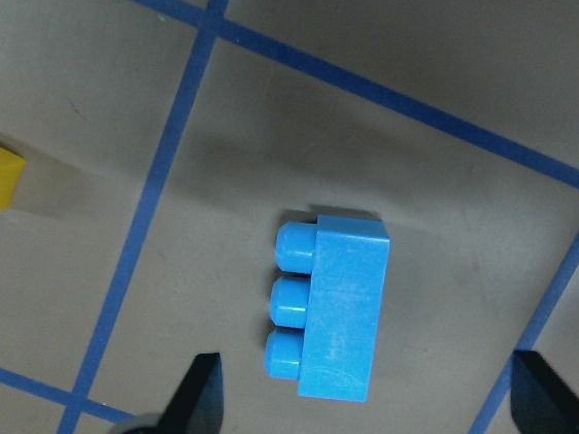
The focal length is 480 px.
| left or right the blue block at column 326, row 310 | left |
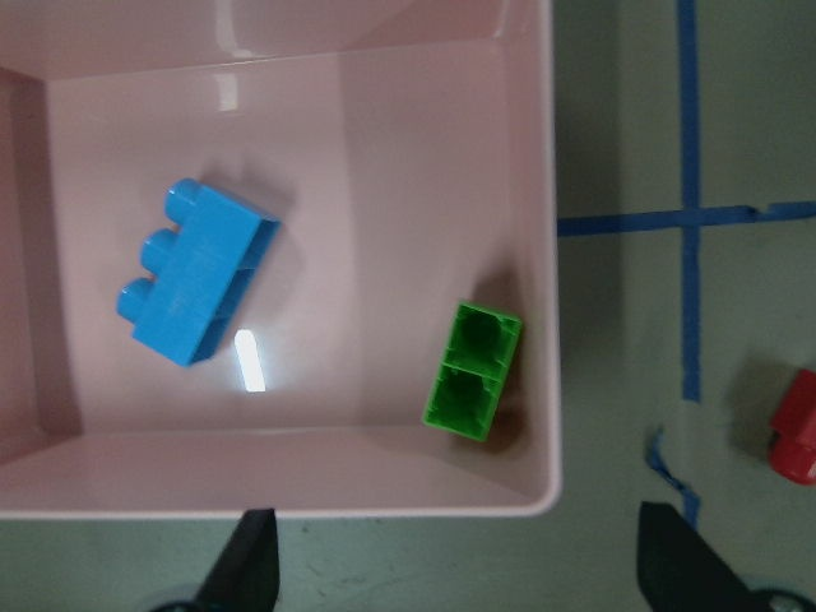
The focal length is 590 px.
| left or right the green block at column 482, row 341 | right |
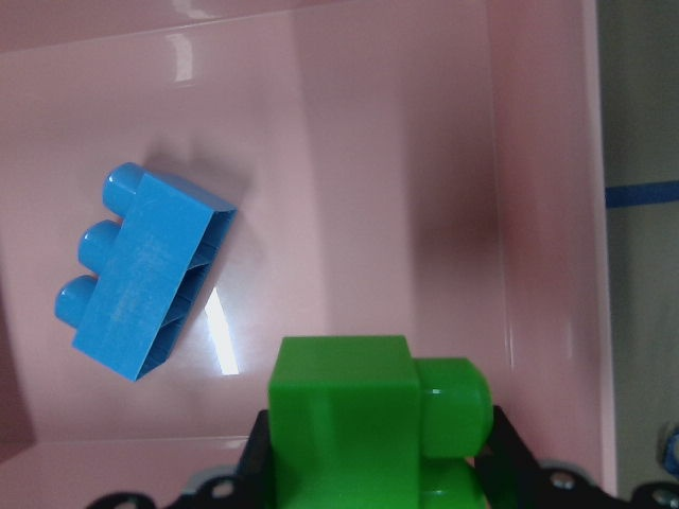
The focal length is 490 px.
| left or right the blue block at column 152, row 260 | left |
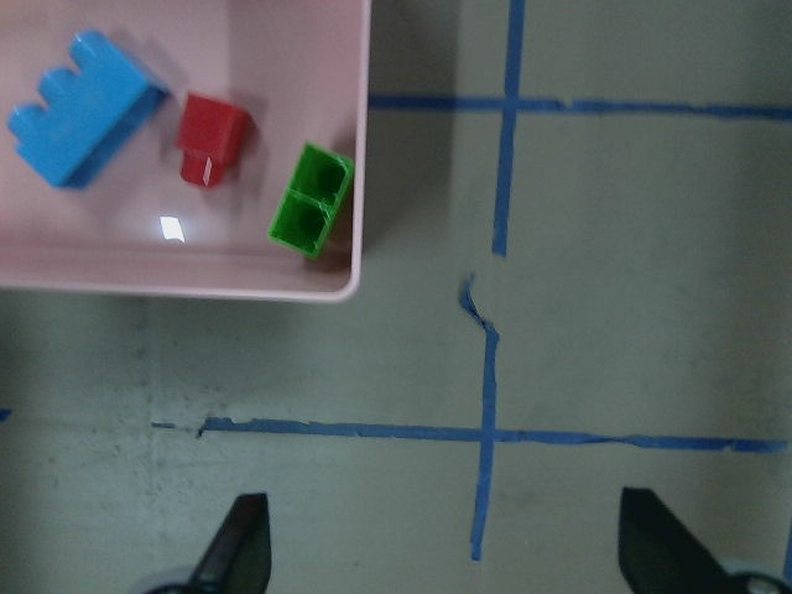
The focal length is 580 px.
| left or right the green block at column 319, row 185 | left |
